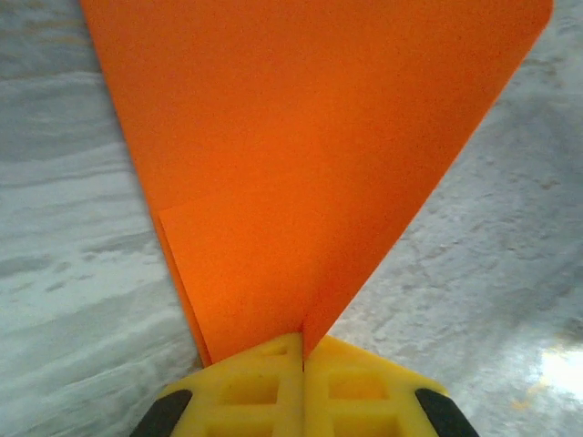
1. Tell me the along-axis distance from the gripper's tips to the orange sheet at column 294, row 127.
Approximately 29 millimetres
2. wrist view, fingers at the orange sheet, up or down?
Up
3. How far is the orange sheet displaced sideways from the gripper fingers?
2 millimetres to the left
